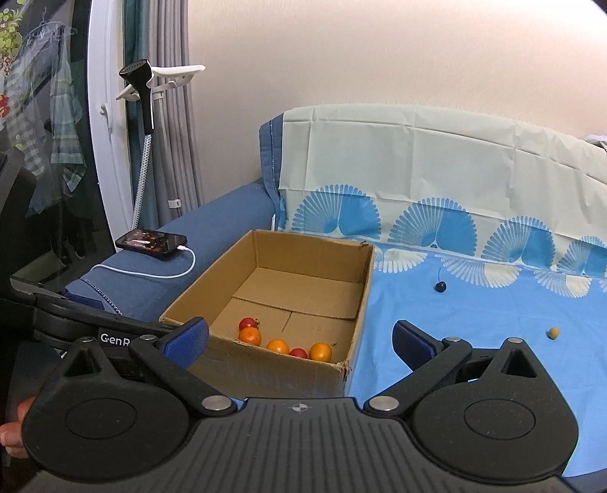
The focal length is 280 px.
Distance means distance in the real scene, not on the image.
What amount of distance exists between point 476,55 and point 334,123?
0.57 metres

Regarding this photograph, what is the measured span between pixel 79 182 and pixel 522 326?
1887 millimetres

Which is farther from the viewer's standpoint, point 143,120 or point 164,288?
point 143,120

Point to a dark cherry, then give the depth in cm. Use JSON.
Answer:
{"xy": [440, 286], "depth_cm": 62.1}

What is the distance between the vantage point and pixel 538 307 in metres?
0.52

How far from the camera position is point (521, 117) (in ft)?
2.16

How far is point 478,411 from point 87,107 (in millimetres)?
1376

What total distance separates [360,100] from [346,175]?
30.5cm

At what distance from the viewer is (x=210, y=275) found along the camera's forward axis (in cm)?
50.6

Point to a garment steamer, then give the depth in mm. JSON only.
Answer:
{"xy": [142, 99], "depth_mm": 715}

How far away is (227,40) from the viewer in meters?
0.88

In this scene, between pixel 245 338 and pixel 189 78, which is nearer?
pixel 245 338

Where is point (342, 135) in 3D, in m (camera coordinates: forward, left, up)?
(0.774, -0.120, 0.345)

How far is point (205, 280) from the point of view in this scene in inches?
19.18

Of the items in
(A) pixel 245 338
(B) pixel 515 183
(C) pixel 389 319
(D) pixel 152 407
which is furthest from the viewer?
(B) pixel 515 183

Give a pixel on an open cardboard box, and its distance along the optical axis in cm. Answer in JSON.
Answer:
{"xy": [273, 373], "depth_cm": 34.1}

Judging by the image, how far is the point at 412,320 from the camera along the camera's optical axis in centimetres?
54.6

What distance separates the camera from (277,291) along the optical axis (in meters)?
0.61

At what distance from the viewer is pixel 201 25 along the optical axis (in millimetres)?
864

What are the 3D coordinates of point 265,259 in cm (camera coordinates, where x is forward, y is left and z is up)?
(67.9, 8.5, -1.3)

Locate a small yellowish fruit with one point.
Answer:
(552, 333)
